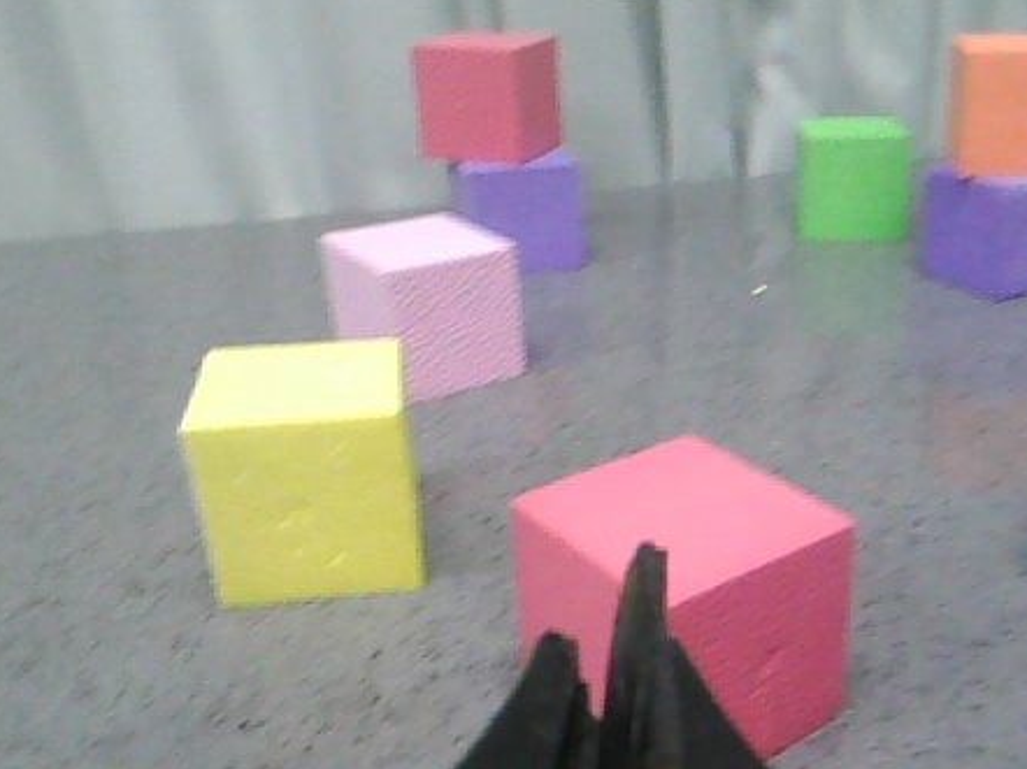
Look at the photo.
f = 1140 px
i need the depth for the yellow cube @ x=310, y=468
Answer in inches. A rough figure will do.
=> 13 in
Teleop here, how wide is the pink cube @ x=428, y=303 so I can set the jaws, in inches? A rough figure will do.
=> 3 in
Find which of the worktop and the pink cube @ x=428, y=303 lies farther from the camera.
=> the pink cube
distance camera the red cube @ x=688, y=584
Answer in inches. A rough figure will do.
=> 10 in
